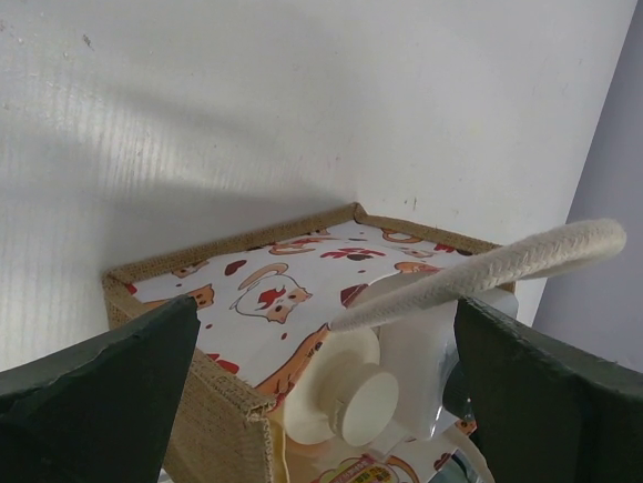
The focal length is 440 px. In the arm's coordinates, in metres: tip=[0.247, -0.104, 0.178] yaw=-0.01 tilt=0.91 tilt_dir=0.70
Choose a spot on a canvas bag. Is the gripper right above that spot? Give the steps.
Canvas bag: pixel (221, 463)
Spot straight below the gripper: (141, 212)
Offset right in the image: about -0.020 m (as if seen from straight overhead; perspective puts the point's pixel right of the landing spot)
Offset up in the image: about -0.098 m
Image right, in the arm's axes = (cos(yaw), sin(yaw)) = (cos(-0.01), sin(-0.01)) = (1.000, -0.010)
Image up, in the arm's axes = (-sin(yaw), cos(yaw)) = (0.010, 1.000)
Move = offset right * image right + offset up * image up = -0.020 * (1.000, -0.010) + (-0.098) * (0.010, 1.000) = (-0.021, -0.098) m
Goal = tip + move = (0.247, -0.104) + (-0.021, -0.098) = (0.226, -0.202) m
Distance to move = sqrt((-0.021)^2 + (-0.098)^2) = 0.100 m
Lined up (within 0.02 m)? 0.100 >= 0.02, so no
